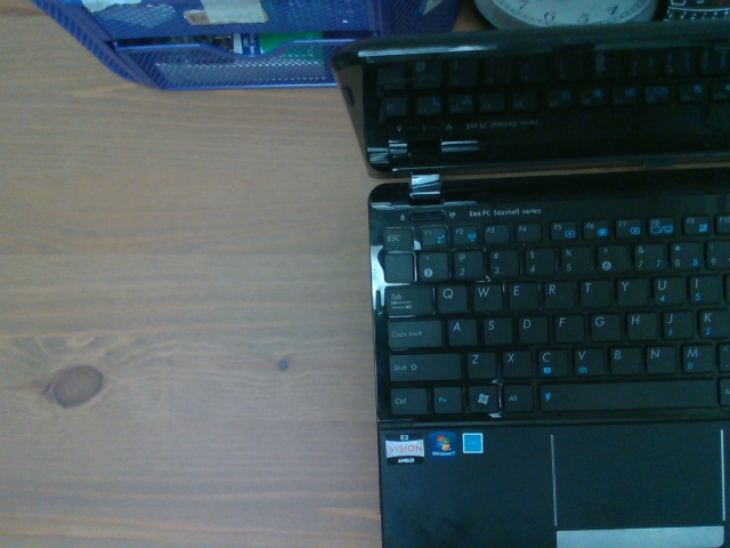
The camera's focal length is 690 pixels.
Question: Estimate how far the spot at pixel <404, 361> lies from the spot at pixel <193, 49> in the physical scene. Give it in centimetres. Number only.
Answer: 18

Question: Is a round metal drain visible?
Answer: Nope

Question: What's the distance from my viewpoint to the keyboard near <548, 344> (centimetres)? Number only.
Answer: 33

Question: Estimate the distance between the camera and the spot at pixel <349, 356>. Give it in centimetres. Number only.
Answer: 37

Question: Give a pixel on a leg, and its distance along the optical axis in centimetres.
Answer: Leg not found

